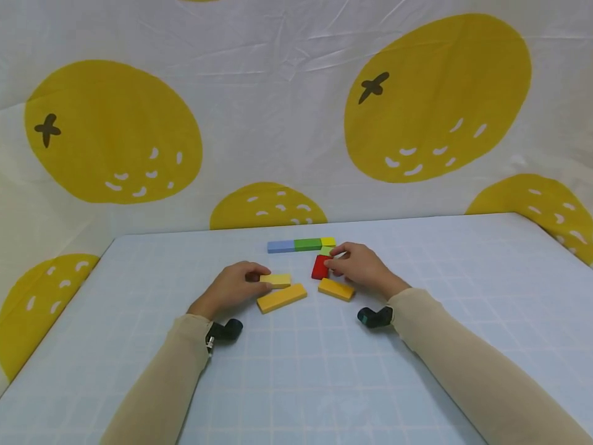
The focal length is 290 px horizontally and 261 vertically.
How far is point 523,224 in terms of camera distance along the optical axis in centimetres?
71.0

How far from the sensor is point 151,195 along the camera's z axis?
25.83 inches

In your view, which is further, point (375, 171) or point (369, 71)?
point (375, 171)

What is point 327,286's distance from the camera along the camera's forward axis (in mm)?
549

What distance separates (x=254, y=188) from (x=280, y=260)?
20.0cm

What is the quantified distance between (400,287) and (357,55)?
17.17 inches

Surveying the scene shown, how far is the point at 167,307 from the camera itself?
534 mm

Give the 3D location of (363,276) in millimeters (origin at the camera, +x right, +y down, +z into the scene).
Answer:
(113, 103, 503)

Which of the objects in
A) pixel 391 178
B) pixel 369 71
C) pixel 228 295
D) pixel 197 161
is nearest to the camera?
pixel 228 295

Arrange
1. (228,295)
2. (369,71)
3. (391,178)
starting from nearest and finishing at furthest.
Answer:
(228,295), (369,71), (391,178)

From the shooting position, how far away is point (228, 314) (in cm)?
47.1

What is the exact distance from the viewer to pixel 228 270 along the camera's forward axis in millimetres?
508

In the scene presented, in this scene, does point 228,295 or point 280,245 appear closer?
point 228,295

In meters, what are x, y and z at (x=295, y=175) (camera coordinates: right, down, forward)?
(-0.003, -0.118, 0.652)

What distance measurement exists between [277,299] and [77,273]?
42.7 centimetres

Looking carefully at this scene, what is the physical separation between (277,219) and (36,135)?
0.518 m

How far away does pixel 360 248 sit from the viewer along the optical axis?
1.776 ft

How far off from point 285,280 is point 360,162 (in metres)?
0.324

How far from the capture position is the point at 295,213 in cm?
72.9

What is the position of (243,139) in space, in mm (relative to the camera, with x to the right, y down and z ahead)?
(-110, -191, 583)

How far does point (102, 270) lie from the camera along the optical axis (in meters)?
0.597

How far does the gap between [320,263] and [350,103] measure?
1.151 feet

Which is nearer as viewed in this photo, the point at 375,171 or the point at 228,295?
the point at 228,295
